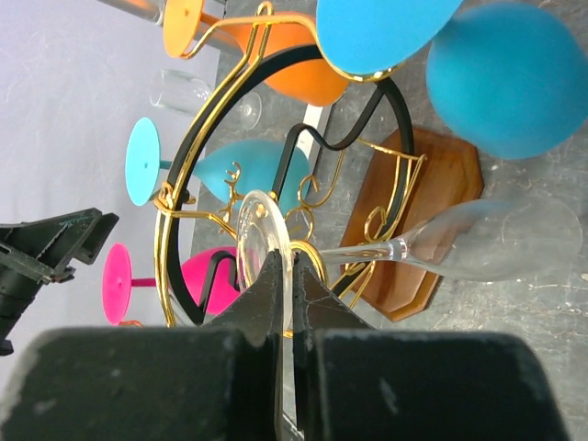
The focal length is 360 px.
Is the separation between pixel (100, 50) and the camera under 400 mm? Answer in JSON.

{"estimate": false}

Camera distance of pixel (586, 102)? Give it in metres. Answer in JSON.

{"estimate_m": 0.201}

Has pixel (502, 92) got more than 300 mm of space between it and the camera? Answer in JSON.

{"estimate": false}

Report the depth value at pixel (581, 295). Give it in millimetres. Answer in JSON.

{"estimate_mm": 296}

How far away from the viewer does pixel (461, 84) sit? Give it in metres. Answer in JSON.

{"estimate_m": 0.189}

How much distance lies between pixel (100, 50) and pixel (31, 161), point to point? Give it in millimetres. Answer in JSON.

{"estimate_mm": 253}

